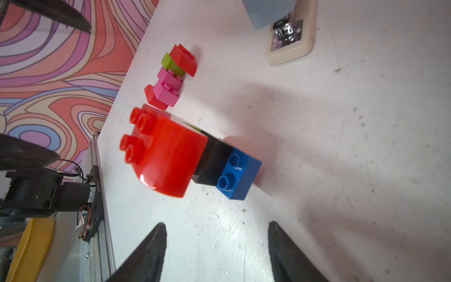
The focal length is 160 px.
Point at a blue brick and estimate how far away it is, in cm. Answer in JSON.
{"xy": [235, 180], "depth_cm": 11.0}
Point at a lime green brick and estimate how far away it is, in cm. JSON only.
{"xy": [169, 65], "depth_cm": 26.6}
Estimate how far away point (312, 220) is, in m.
0.109
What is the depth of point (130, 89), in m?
0.477
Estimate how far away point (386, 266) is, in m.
0.083
